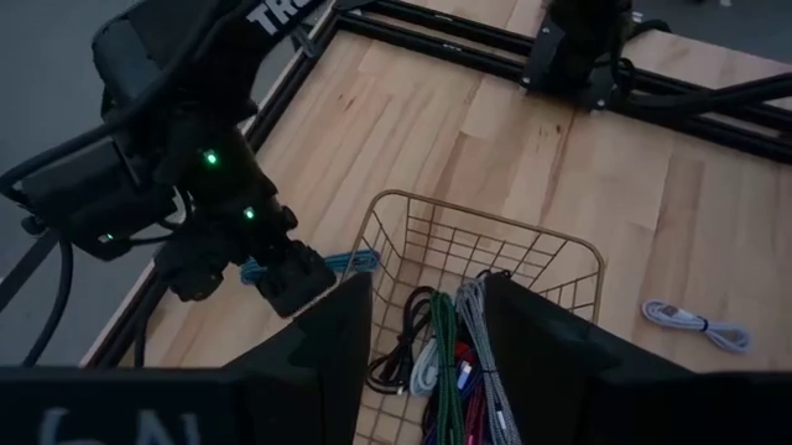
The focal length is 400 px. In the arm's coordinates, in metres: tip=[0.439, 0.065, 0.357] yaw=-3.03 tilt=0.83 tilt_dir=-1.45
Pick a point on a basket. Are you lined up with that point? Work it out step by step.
Basket: at (441, 241)
Where the gripper would land if lowered vertically: (413, 401)
Offset right in the image ≈ 0.038 m
Offset up in the image ≈ 0.184 m
Image right, in the arm's axes = (cos(yaw), sin(yaw)) = (cos(-3.03), sin(-3.03)) = (-0.994, -0.111)
Image up, in the arm's axes = (-sin(yaw), cos(yaw)) = (0.111, -0.994)
Move = offset right · image right + offset up · image up = 0.038 · (-0.994, -0.111) + 0.184 · (0.111, -0.994) = (-0.017, -0.187) m
New position = tip + move = (0.439, 0.065) + (-0.017, -0.187) = (0.422, -0.122) m
Length of the move = √((-0.017)² + (-0.187)²) = 0.188 m
Lined up (within 0.02 m)? 0.188 ≥ 0.02, so no
